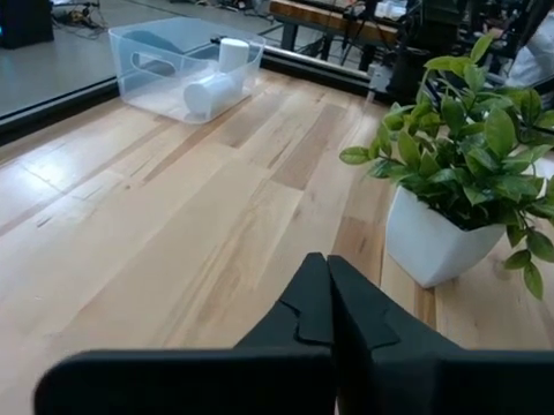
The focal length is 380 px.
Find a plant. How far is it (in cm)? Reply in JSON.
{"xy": [494, 140], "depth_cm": 21.8}
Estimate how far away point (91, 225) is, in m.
0.298
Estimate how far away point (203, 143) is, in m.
0.444
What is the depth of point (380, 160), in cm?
27.2
